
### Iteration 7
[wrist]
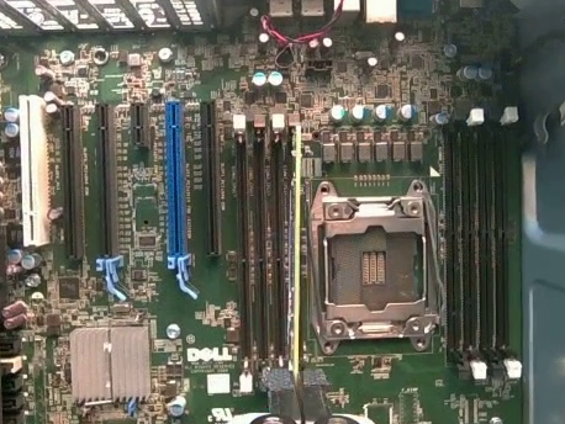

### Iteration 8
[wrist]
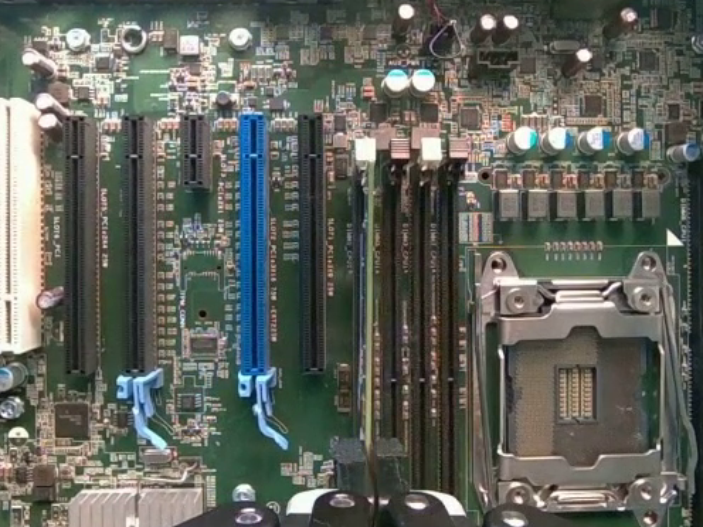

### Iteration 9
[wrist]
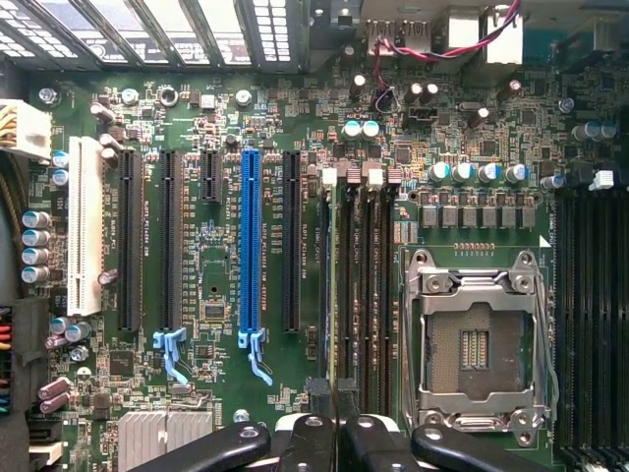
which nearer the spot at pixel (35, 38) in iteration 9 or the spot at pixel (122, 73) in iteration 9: the spot at pixel (35, 38) in iteration 9

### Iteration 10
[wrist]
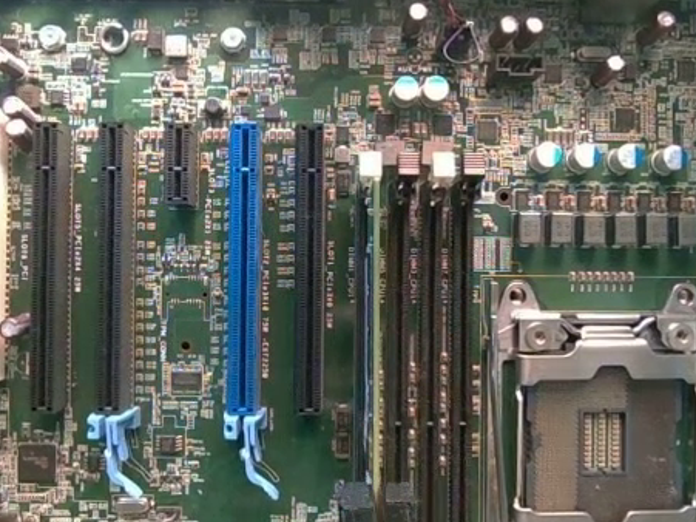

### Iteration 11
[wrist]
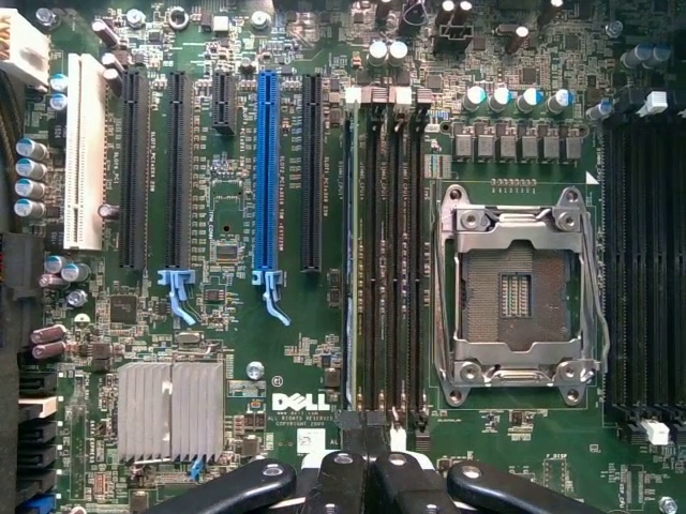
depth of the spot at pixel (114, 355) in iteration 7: 28.5 cm
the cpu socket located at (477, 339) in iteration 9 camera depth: 20.1 cm
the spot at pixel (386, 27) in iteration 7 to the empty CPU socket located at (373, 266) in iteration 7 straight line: 14.0 cm
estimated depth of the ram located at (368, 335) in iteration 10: 19.2 cm
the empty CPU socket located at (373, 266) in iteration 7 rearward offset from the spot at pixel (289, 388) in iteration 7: 17.0 cm
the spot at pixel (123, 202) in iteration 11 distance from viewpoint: 18.8 cm
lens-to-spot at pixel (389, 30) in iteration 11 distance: 20.2 cm
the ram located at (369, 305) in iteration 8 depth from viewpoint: 19.7 cm
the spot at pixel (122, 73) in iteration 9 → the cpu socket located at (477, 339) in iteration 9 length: 23.1 cm
